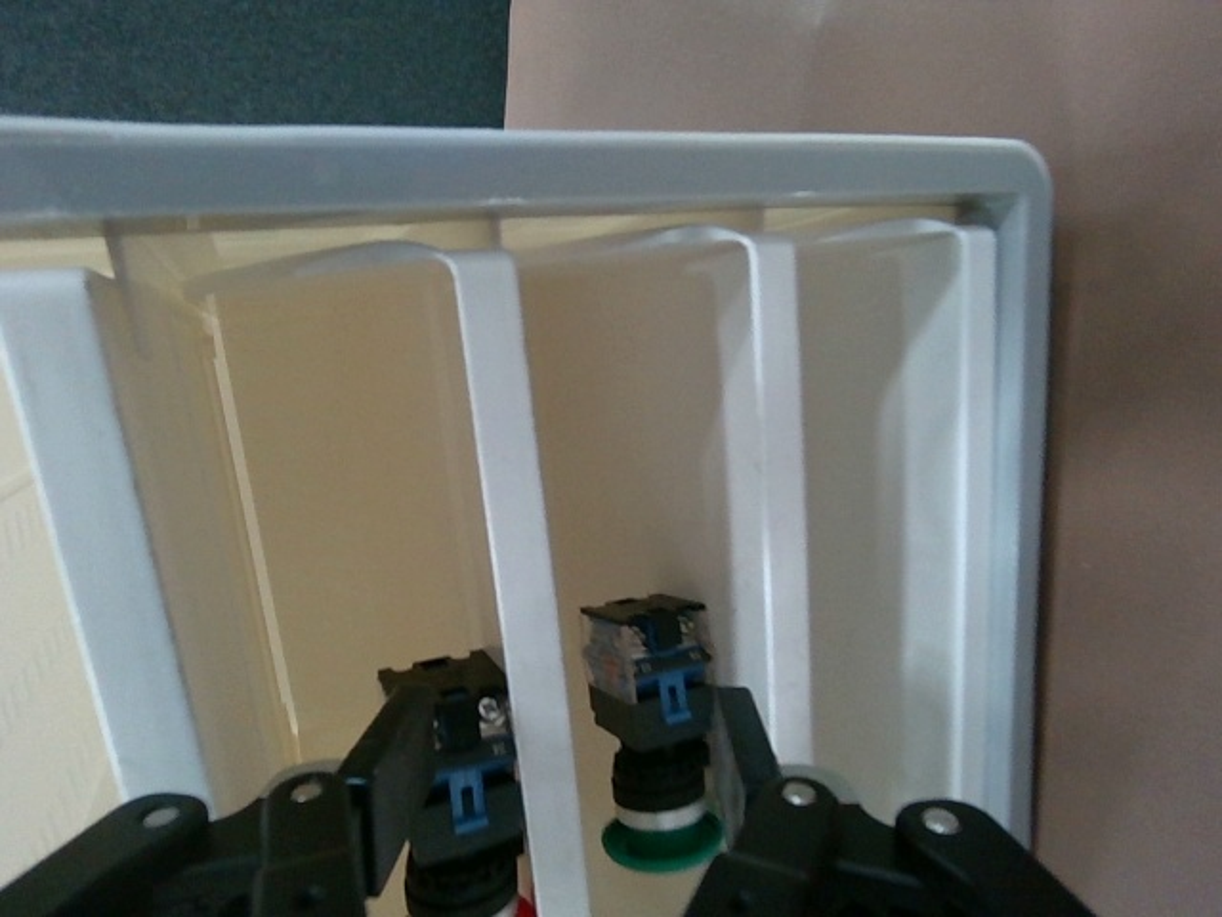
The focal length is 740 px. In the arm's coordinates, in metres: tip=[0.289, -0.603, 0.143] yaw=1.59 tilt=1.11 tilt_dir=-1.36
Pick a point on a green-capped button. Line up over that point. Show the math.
Green-capped button: at (650, 705)
Where the gripper would land: (766, 683)
Gap right in the picture ≈ -0.036 m
Gap up in the picture ≈ -0.022 m
Picture right, in the arm's axes = (cos(yaw), sin(yaw)) = (cos(1.59), sin(1.59)) = (-0.019, 1.000)
Picture up, in the arm's axes = (-sin(yaw), cos(yaw)) = (-1.000, -0.019)
Move = gap right * picture right + gap up * picture up = -0.036 * (-0.019, 1.000) + (-0.022) * (-1.000, -0.019) = (0.023, -0.036) m
Goal = tip + move = (0.289, -0.603) + (0.023, -0.036) = (0.312, -0.639) m
Distance to move = sqrt(0.023^2 + (-0.036)^2) = 0.043 m
Lined up before the move (within 0.02 m)? 0.043 >= 0.02, so no
